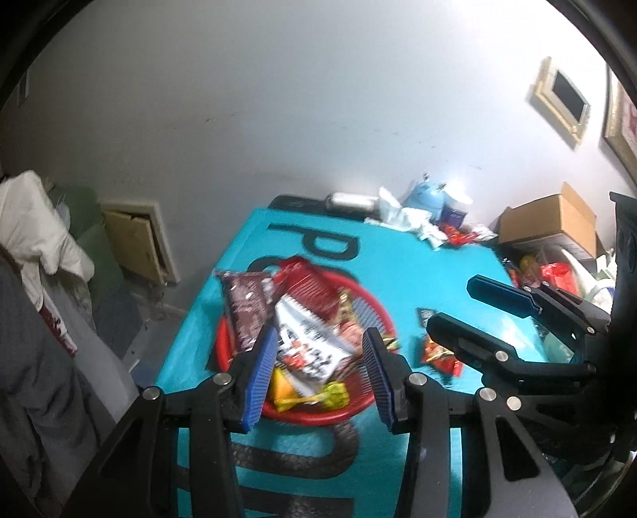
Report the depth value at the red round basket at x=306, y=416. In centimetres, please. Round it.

17 cm.

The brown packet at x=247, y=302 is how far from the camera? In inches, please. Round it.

9 in.

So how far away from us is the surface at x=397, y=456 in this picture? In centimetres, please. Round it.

19 cm.

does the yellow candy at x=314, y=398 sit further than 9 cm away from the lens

Yes.

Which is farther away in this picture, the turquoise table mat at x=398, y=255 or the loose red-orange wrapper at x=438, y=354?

The turquoise table mat.

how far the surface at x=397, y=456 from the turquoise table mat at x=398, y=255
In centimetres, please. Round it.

34 cm.

